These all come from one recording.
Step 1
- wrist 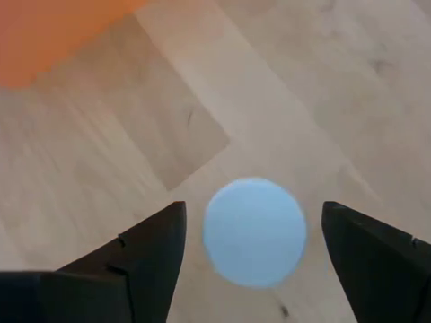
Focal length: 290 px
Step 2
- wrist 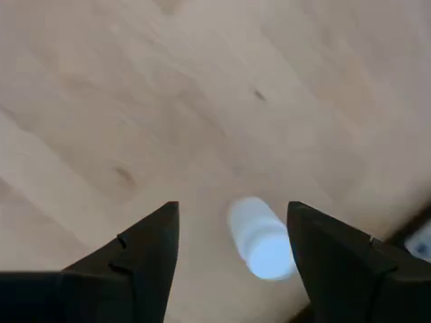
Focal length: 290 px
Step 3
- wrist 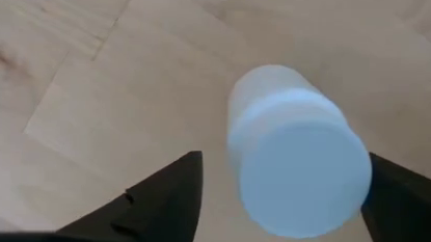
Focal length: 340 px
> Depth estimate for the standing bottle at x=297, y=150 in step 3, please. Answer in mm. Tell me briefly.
79 mm or so.
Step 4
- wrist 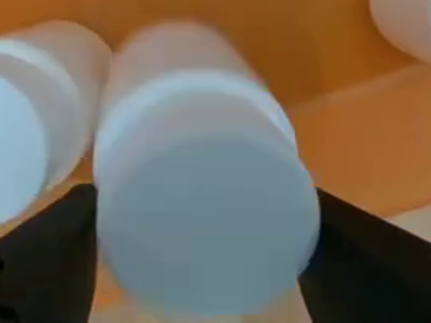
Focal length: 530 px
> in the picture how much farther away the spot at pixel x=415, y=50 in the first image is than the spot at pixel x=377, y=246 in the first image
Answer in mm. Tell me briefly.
Roughly 99 mm.
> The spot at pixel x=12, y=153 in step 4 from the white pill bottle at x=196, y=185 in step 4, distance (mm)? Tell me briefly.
I'd say 45 mm.
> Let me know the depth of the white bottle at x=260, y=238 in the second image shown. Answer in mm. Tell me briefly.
I'd estimate 194 mm.
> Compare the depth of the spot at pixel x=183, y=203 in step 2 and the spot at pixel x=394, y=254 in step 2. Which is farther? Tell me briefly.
The farther one is the spot at pixel x=183, y=203 in step 2.
